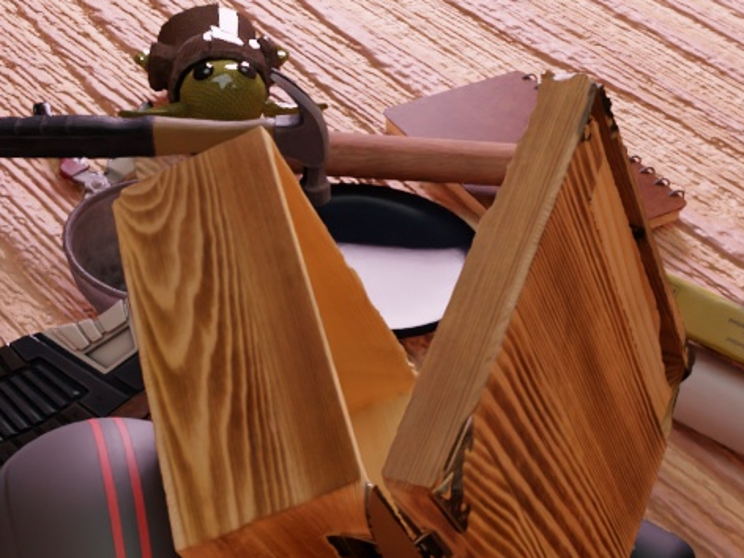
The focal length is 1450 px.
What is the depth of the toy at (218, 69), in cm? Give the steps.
Endpoints: (119, 112), (296, 112)
True size ≈ 15.6 cm
Size in the image = 296 − 119 = 177 px
Distance from the camera = focal length × true size / size in the image = 1450 × 15.6 / 177 = 127.8 cm
